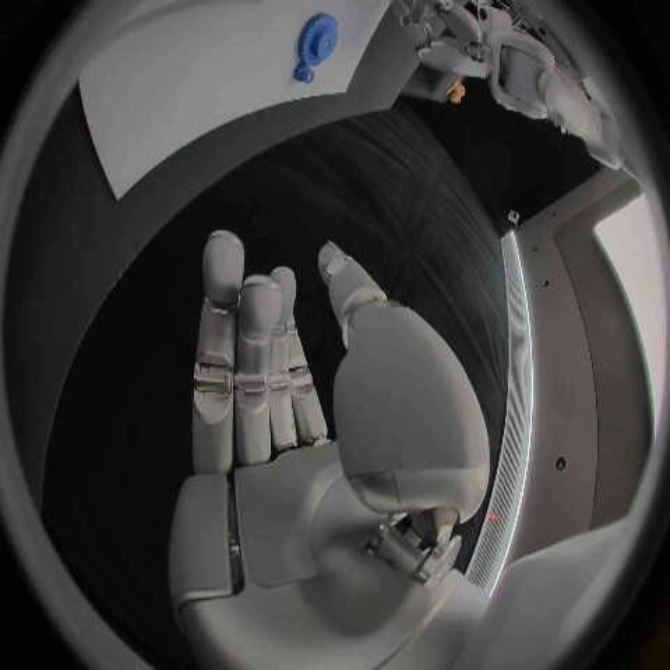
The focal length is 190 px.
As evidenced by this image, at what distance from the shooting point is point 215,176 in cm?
18.5

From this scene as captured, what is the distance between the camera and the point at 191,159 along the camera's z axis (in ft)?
0.442

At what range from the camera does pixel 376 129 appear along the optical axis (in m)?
1.052

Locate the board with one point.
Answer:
(196, 84)

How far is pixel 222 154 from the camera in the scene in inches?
6.61

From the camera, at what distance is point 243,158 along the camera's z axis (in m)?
0.204
